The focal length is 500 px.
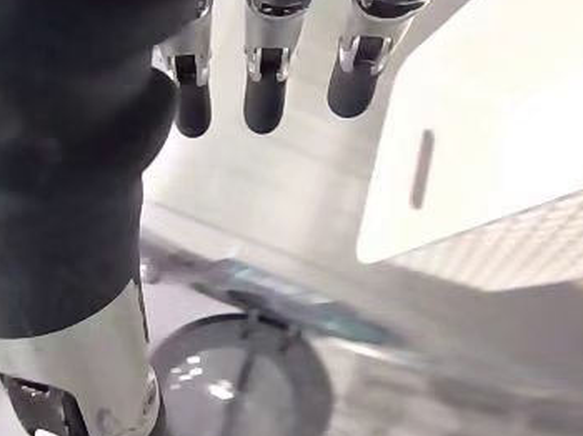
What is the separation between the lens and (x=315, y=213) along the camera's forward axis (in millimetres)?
630

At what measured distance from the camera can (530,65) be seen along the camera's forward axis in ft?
1.810

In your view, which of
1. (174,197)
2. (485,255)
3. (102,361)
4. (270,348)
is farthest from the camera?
(270,348)

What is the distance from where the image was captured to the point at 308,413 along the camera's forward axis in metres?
1.044

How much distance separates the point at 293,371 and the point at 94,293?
0.990 m

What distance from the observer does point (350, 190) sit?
0.651 metres

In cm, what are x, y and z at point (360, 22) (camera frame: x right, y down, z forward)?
(1.8, -5.3, 14.3)

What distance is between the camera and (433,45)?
1.870 feet

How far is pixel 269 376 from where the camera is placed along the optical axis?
1.026 metres

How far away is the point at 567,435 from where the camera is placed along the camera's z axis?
90.7 centimetres

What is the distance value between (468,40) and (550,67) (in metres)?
0.079

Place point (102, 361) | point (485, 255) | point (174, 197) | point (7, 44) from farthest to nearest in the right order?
1. point (174, 197)
2. point (485, 255)
3. point (102, 361)
4. point (7, 44)

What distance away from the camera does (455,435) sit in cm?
113.5

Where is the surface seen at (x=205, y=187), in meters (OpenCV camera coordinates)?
(-0.103, -0.037, 0.592)

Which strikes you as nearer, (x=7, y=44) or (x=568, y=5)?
(x=7, y=44)

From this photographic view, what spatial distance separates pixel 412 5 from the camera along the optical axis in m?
0.132

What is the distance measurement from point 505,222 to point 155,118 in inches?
14.92

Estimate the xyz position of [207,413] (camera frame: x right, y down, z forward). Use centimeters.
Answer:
(-17.5, 40.7, 101.8)

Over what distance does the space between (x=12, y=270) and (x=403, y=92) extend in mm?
589

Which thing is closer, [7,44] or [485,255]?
[7,44]

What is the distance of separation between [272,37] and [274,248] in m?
0.464

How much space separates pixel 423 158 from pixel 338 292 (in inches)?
7.05

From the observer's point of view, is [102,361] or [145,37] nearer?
[145,37]
